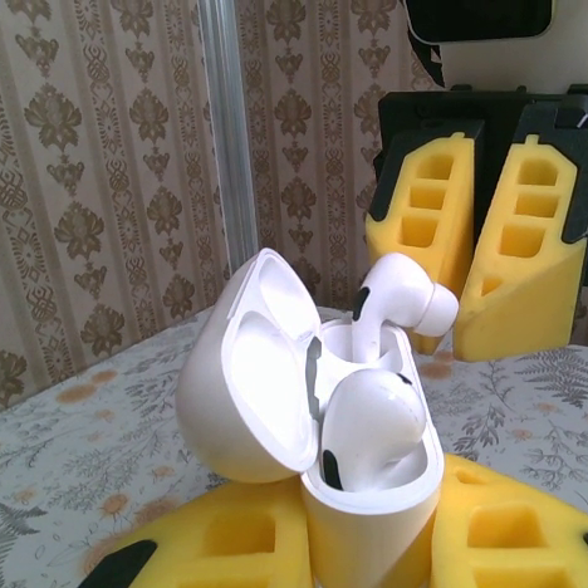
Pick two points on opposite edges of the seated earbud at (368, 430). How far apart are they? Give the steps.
True size: about 1.5 cm
Endpoints: (322, 422), (420, 440)
Size in pixels = sqrt((420 - 322)^2 + (440 - 422)^2) = 100 px
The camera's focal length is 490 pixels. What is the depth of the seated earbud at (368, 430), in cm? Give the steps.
Depth = focal length * true size / size in pixels = 490 * 1.5 / 100 = 7.3 cm
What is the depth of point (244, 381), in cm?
7.1
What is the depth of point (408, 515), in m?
0.068
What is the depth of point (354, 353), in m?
0.098
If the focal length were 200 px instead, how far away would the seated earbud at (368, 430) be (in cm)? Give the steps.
Depth = focal length * true size / size in pixels = 200 * 1.5 / 100 = 3.0 cm
